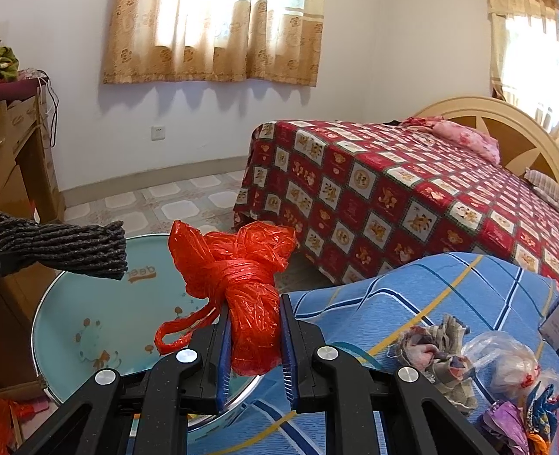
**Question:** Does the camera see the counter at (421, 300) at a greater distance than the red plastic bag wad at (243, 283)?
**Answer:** yes

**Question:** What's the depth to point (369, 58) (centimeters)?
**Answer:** 227.2 cm

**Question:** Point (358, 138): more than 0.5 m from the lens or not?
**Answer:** yes

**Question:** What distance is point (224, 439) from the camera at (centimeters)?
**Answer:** 15.1 cm

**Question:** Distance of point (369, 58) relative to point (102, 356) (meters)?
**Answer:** 3.021 m

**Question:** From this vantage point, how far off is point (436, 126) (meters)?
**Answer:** 1.753 m

